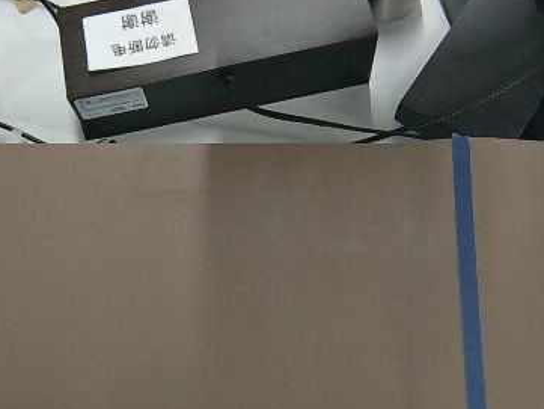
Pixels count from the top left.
Prompt: Which of the two, the spot at pixel (538, 21) or the point at (330, 201), is further from the camera? Use a full sentence.
Response: Ranking the spot at pixel (538, 21) and the point at (330, 201) by depth, the farther comes out as the spot at pixel (538, 21).

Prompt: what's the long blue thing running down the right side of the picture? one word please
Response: tape

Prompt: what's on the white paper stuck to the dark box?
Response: it has black chinese characters on it, which appear upside down.

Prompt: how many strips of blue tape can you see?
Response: there is one strip of blue tape.

